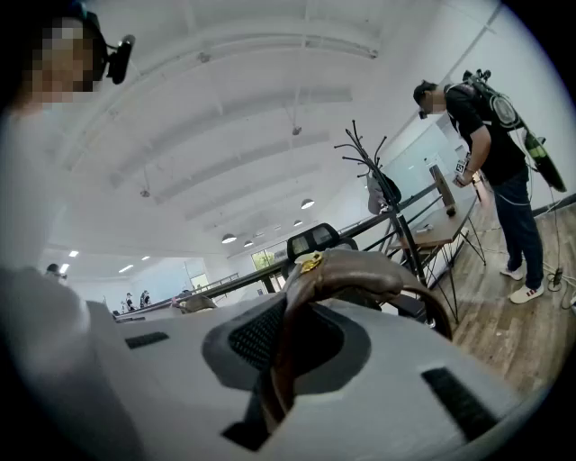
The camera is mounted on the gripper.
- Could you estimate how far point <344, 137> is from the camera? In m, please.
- around 3.221 m
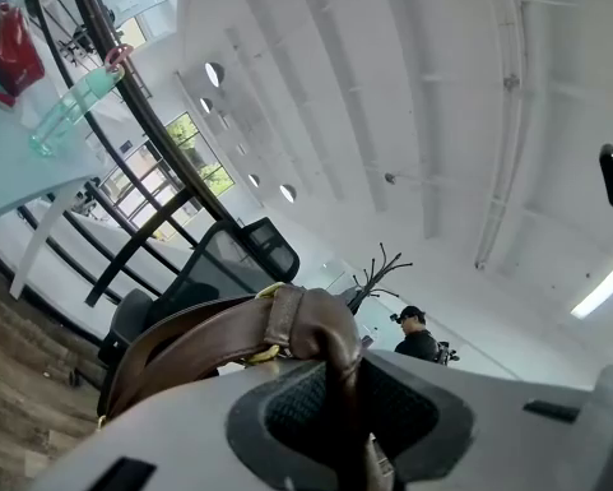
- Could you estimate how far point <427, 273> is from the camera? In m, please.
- around 3.155 m
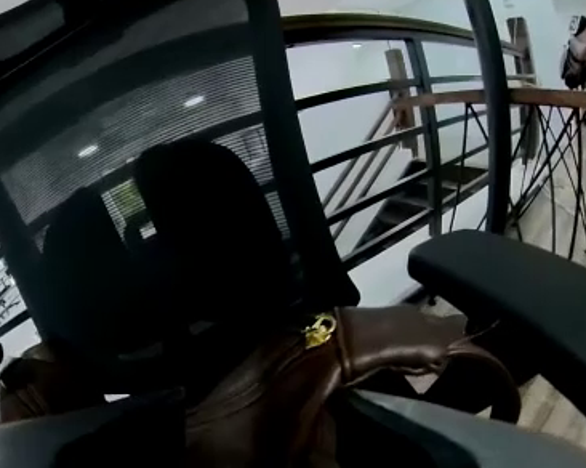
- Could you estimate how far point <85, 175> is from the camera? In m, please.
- around 0.227 m
